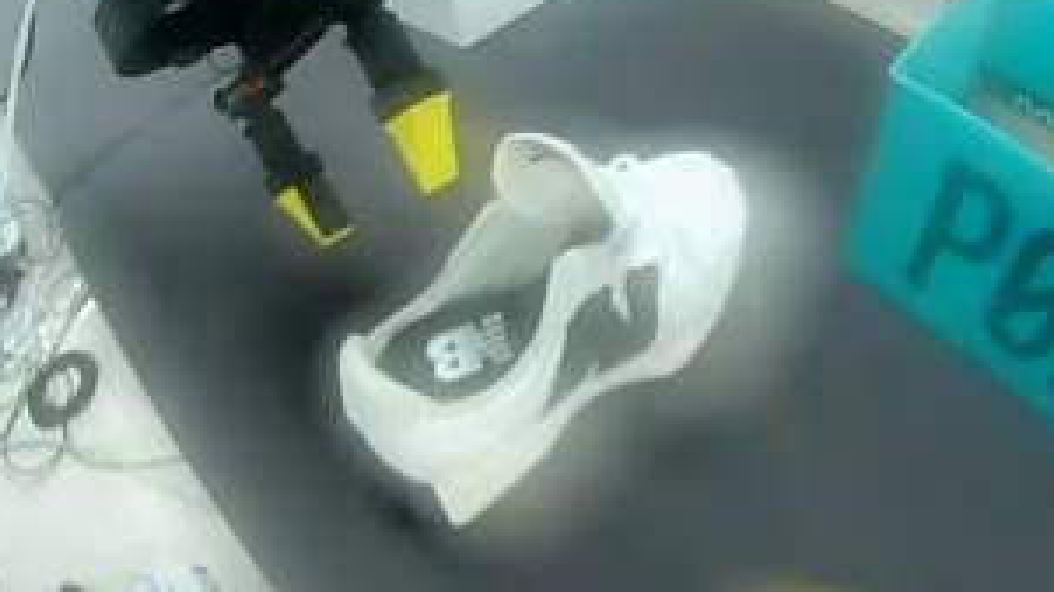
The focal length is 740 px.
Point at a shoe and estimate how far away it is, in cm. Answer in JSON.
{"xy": [583, 288], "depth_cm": 35.7}
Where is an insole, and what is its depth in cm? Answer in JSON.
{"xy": [460, 348], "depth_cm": 38.5}
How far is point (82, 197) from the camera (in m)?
0.637
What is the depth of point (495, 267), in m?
0.386
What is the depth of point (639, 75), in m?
0.586
